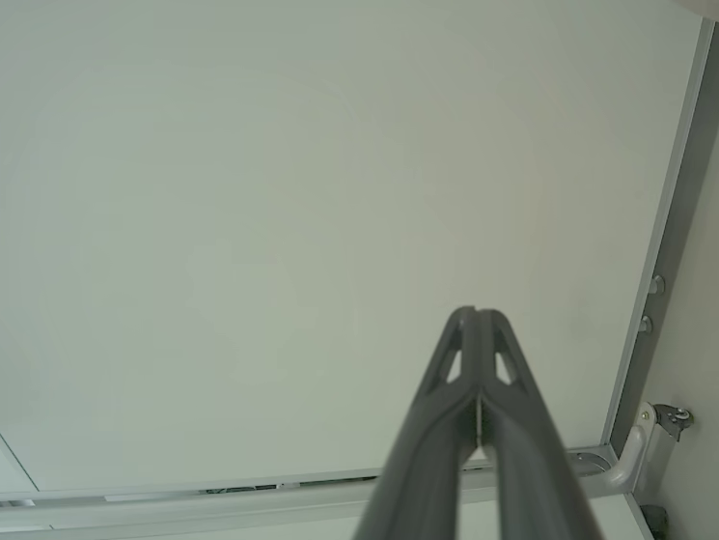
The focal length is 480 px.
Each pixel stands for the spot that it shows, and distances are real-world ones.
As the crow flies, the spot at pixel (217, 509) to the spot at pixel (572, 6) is 100 cm.
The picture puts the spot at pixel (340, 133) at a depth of 69 cm.
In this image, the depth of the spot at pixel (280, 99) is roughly 68 cm.
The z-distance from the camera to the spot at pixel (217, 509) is 90 cm.
